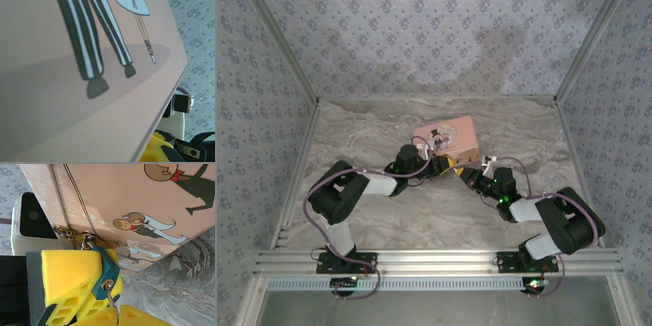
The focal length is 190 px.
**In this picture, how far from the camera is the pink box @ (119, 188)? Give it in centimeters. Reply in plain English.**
Close to 7.2 centimetres.

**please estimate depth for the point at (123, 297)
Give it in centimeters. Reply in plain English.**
It's roughly 34.2 centimetres from the lens.

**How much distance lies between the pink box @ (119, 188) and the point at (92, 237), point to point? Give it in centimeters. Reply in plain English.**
Close to 5.6 centimetres.

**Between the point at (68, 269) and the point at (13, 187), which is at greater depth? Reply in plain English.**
I think the point at (13, 187).

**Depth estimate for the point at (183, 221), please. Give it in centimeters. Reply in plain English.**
8.2 centimetres from the camera.

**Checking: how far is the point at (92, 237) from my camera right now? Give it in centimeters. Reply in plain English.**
The depth is 12.3 centimetres.

